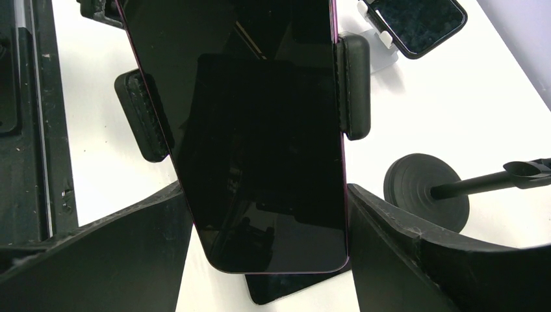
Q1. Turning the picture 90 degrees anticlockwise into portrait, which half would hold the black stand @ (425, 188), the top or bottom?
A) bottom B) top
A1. B) top

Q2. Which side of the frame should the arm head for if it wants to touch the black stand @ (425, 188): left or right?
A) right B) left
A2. A) right

